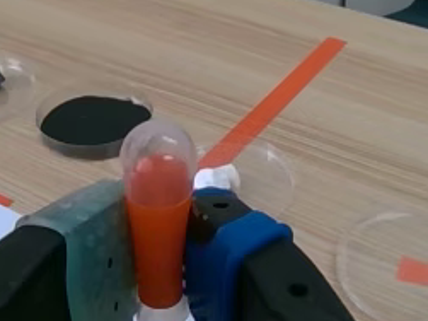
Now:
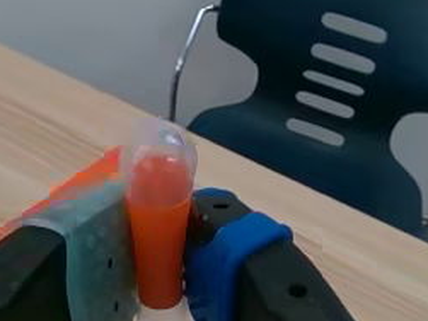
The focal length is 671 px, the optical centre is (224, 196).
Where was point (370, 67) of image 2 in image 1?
out of view
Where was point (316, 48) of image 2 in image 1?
out of view
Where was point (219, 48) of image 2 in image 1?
out of view
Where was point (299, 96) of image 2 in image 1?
out of view
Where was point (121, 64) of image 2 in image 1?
out of view
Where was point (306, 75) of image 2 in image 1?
out of view
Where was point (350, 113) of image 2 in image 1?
out of view
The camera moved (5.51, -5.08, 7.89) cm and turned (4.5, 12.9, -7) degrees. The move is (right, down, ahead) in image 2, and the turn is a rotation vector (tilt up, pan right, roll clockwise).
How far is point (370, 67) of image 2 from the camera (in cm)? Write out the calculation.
Match in image 1: out of view, so can't triangulate
Depth by eye ≈ 111.3 cm
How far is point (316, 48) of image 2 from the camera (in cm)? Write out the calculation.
Match in image 1: out of view, so can't triangulate
Depth by eye ≈ 111.8 cm
